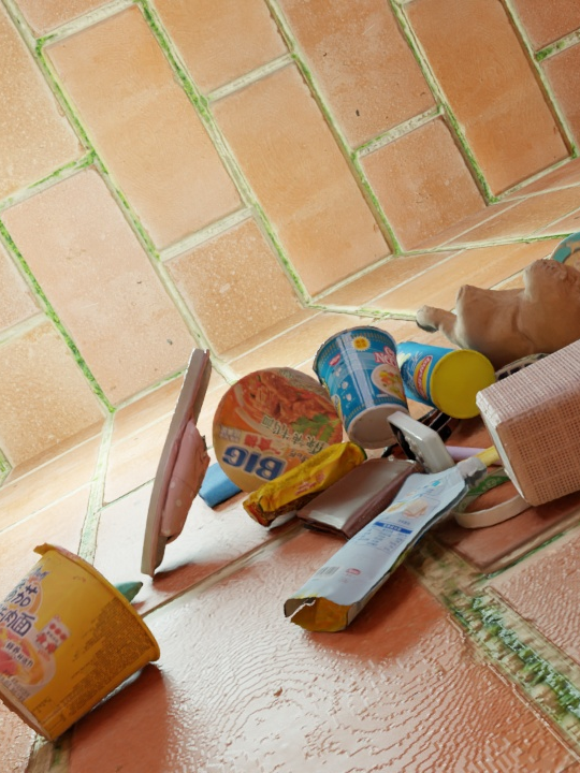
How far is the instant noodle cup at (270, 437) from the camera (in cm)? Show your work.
Edge pixels: (213, 452), (326, 389)
Real span ≈ 15.2 cm
Apparent span = √((326 − 213)² + (452 − 389)²) = 129 px
Focal length ≈ 990 px
Depth = focal length × real span / apparent span = 990 × 15.2 / 129 = 116.7 cm
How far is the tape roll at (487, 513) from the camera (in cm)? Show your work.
Edge pixels: (457, 523), (526, 501)
Real span ≈ 6.0 cm
Apparent span = √((526 − 457)² + (523 − 501)²) = 72 px
Depth = focal length × real span / apparent span = 990 × 6.0 / 72 = 82.5 cm
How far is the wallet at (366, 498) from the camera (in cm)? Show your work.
Edge pixels: (318, 530), (409, 460)
Real span ≈ 11.1 cm
Apparent span = √((409 − 318)² + (530 − 460)²) = 115 px
Depth = focal length × real span / apparent span = 990 × 11.1 / 115 = 95.6 cm
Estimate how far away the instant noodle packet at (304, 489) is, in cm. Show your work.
Edge pixels: (249, 515), (362, 449)
Real span ≈ 13.9 cm
Apparent span = √((362 − 249)² + (515 − 449)²) = 131 px
Depth = focal length × real span / apparent span = 990 × 13.9 / 131 = 105.0 cm
